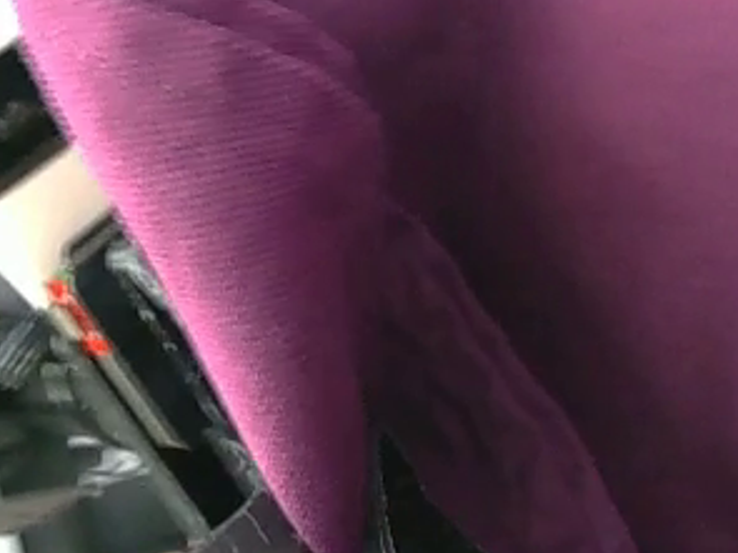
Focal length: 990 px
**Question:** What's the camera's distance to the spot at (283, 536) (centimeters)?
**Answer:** 9.3

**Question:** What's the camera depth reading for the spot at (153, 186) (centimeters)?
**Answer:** 9.1

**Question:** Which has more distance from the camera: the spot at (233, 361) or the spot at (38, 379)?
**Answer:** spot at (38, 379)

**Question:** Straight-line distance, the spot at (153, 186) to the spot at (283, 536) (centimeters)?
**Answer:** 3.5

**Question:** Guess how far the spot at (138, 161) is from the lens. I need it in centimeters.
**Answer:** 9.1

